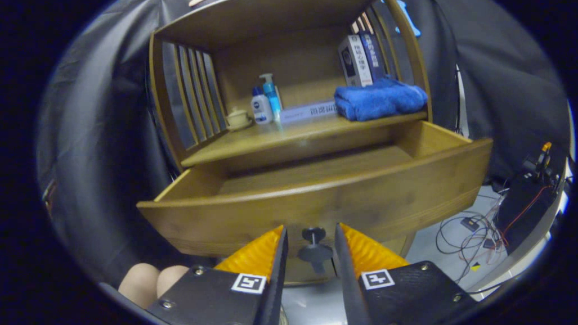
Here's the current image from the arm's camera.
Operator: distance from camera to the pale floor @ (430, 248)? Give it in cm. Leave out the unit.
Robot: 56.6
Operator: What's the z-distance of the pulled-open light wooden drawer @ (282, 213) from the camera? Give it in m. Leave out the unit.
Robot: 0.182
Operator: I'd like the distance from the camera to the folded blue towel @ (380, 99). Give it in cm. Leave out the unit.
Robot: 27.7
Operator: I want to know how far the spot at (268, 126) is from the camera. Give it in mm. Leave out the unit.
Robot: 506
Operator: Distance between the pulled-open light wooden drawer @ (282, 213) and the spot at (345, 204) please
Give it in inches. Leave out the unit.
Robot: 2.6
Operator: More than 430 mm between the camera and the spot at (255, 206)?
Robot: nope
